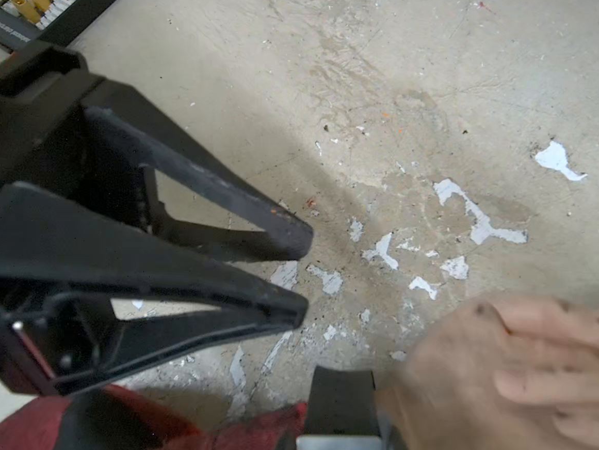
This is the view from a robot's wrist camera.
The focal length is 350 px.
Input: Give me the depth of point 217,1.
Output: about 32.9 centimetres
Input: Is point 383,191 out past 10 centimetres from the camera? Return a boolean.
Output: true
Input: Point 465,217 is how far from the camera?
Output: about 20.8 centimetres
